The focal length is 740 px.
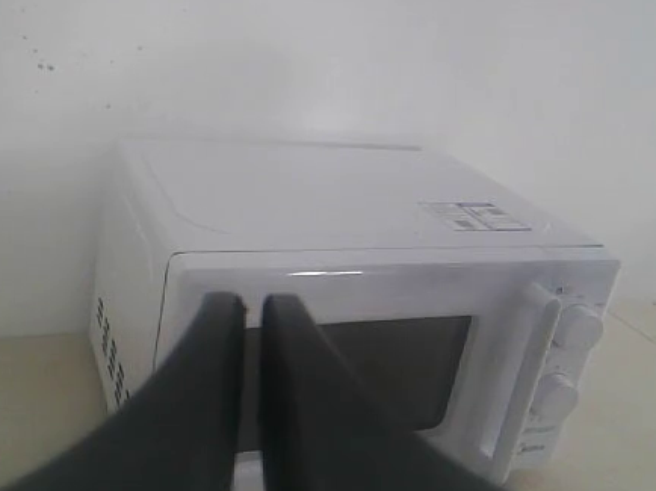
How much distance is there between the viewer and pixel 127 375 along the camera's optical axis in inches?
26.20

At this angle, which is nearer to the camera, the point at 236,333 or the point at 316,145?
the point at 236,333

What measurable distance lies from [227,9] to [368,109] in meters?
0.215

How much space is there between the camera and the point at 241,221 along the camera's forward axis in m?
0.629

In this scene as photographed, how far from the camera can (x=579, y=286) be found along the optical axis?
694mm

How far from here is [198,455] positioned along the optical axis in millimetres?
70

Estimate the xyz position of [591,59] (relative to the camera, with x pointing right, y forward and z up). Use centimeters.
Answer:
(33.6, 97.4, 23.9)

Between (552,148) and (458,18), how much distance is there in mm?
251

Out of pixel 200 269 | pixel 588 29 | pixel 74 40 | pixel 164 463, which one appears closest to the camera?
pixel 164 463

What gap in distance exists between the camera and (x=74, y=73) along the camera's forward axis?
72.0 centimetres

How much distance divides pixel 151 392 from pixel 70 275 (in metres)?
0.792

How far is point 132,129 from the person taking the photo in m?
0.773

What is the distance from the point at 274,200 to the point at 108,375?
24.6 centimetres

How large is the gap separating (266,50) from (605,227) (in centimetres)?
61.1

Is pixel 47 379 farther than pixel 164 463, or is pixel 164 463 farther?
pixel 47 379

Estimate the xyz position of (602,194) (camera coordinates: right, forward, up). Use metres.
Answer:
(0.388, 1.100, 0.075)

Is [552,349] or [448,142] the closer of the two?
[552,349]

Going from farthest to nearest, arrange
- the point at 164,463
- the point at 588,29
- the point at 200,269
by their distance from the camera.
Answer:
1. the point at 588,29
2. the point at 200,269
3. the point at 164,463

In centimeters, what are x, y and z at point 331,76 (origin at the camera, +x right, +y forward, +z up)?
(0.5, 83.8, 19.3)

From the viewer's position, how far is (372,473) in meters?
0.066

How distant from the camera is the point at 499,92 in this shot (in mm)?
942

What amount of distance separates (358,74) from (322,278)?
34.8 cm

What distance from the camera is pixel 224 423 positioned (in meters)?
0.079
